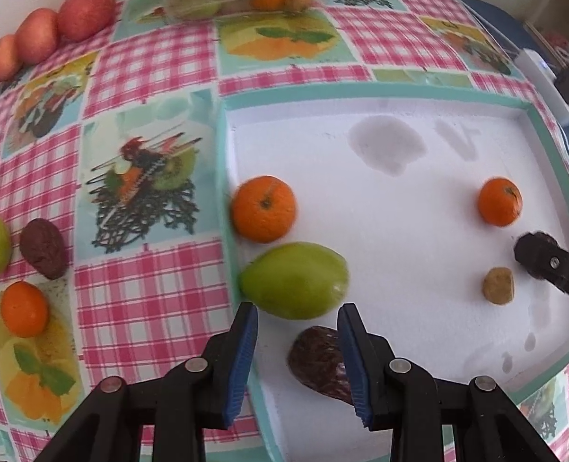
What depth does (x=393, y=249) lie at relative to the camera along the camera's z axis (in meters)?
0.17

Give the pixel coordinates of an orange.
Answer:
(23,309)

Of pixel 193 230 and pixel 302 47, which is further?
pixel 302 47

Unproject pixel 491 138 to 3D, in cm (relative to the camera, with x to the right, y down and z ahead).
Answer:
(18.3, -8.3, 20.1)

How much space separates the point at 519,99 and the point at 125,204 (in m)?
0.34

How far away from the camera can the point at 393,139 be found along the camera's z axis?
0.631 feet

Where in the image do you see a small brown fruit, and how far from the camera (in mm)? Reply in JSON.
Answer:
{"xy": [498, 285], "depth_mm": 145}

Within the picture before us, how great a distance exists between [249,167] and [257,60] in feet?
0.33

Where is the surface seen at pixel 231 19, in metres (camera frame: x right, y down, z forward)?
(-0.055, -0.215, 0.234)

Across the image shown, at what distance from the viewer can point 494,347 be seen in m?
0.15

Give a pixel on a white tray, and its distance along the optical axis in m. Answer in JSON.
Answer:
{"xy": [408, 232], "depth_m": 0.172}

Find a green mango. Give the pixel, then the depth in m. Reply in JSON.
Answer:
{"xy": [294, 279], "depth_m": 0.132}

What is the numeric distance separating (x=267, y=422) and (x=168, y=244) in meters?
0.12

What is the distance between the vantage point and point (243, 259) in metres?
0.16

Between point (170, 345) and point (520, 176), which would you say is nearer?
point (170, 345)

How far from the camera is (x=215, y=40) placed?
0.22 metres

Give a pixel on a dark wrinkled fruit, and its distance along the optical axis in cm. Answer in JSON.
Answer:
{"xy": [318, 367], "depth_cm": 12.4}

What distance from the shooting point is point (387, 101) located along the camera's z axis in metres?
0.19

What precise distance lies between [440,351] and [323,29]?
11.24 inches

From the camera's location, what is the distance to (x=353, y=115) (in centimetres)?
19.7

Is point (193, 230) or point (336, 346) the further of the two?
point (193, 230)

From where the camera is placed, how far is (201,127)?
19.2 cm
